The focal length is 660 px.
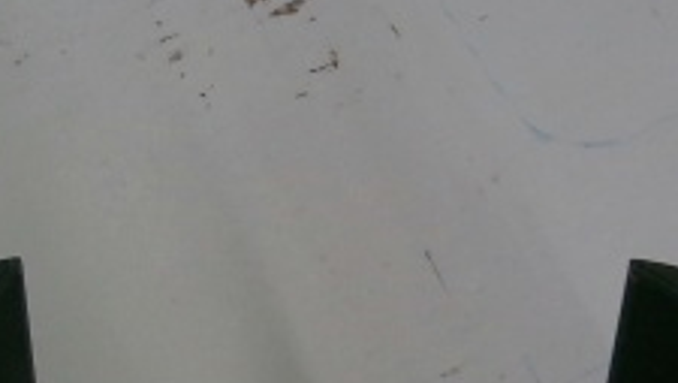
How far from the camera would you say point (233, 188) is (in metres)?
0.261

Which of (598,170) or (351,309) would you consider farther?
(598,170)

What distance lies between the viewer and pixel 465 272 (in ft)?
0.838

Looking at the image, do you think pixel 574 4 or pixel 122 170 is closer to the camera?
pixel 122 170

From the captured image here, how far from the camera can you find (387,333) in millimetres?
244

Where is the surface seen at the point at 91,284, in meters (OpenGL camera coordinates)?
(-0.095, -0.036, -0.241)

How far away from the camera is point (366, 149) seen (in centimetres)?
27.3

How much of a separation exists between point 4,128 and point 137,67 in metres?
0.062

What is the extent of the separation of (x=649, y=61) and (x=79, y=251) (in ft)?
0.819

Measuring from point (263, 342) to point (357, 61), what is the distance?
0.415 ft

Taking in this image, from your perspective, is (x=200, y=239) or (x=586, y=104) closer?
(x=200, y=239)

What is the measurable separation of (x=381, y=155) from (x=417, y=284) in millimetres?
55

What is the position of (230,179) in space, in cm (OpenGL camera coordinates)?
(-4.4, 0.5, -26.3)

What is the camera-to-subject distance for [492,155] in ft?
0.906

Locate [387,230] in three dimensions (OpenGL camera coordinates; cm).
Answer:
(1.8, -1.6, -26.0)

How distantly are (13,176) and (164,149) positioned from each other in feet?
0.206

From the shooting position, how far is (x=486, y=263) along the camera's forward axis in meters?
0.257

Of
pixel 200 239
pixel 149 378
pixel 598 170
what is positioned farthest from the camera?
pixel 598 170

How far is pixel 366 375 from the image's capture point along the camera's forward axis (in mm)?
237

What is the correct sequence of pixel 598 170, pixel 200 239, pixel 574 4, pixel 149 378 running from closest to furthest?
pixel 149 378 < pixel 200 239 < pixel 598 170 < pixel 574 4

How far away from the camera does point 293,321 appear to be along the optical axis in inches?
9.54

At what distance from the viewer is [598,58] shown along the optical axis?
0.298 meters

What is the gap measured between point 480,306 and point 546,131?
0.264 ft
